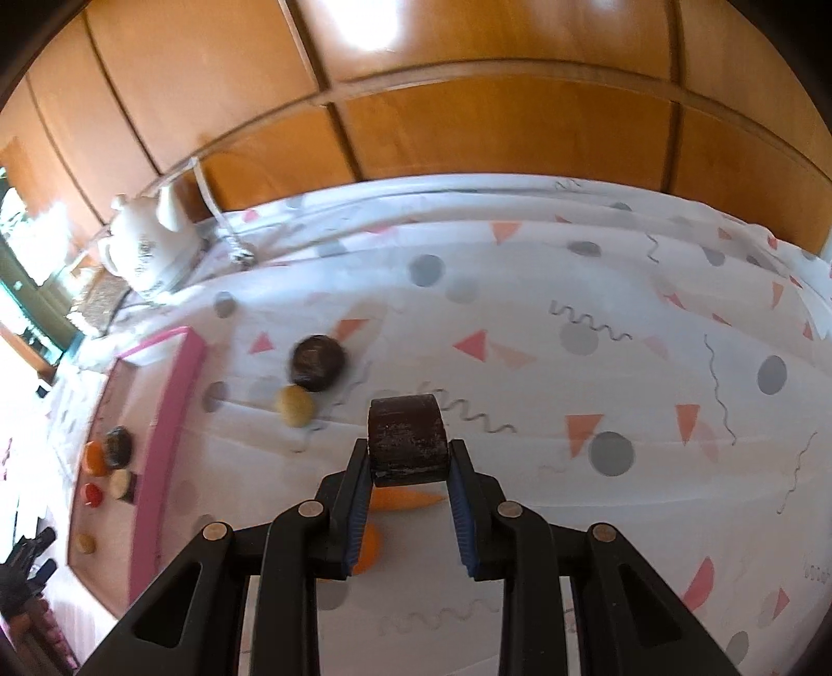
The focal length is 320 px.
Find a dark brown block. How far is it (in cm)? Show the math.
Pixel: (408, 439)
Endpoints: (367, 444), (446, 437)
Span in pixels = √((446 - 367)² + (444 - 437)²) = 79 px
True span ≈ 2.8 cm
Distance = focal length × true span / span in pixels = 320 × 2.8 / 79 = 11.3 cm
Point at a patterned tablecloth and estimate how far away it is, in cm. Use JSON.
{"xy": [598, 375], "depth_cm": 18.7}
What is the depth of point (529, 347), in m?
0.211
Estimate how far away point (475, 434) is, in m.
0.186
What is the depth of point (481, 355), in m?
0.216
